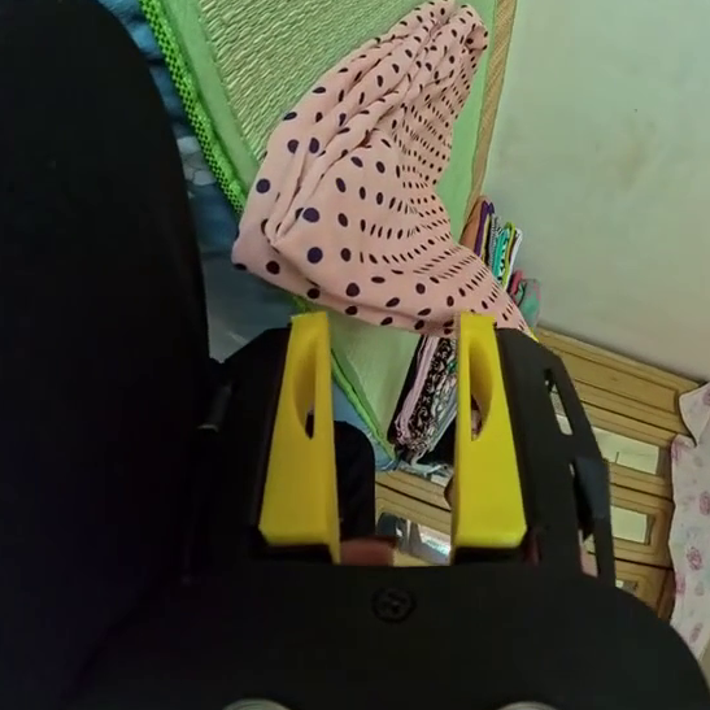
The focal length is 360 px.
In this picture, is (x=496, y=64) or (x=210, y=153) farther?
(x=496, y=64)

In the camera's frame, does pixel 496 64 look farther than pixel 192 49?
Yes

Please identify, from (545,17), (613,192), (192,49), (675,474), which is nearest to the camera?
(192,49)

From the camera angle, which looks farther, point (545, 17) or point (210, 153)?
point (545, 17)

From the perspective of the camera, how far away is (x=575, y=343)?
186.6 centimetres

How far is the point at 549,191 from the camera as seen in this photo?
1163 mm

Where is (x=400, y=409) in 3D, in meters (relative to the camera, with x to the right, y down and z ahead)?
(0.126, 0.153, 1.021)

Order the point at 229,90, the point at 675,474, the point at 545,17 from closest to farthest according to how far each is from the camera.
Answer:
1. the point at 229,90
2. the point at 545,17
3. the point at 675,474

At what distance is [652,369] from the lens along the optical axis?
5.589 feet

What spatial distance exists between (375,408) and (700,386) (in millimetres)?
2215

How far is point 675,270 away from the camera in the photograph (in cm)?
113.0

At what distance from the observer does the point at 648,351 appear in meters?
1.670

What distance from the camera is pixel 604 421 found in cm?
167.5

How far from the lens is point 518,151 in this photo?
3.554 feet

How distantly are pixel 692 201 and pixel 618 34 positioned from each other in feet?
2.135

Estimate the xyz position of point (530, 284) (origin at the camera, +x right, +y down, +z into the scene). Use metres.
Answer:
(0.804, -0.319, 1.540)

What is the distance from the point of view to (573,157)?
0.991 metres

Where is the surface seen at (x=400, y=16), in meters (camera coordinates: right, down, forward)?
(0.033, -0.311, 0.246)

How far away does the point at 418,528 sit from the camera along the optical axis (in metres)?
1.697

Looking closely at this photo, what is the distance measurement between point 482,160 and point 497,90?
24.5 centimetres

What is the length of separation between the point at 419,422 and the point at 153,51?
101.4 cm

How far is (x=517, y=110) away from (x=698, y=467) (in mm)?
2067
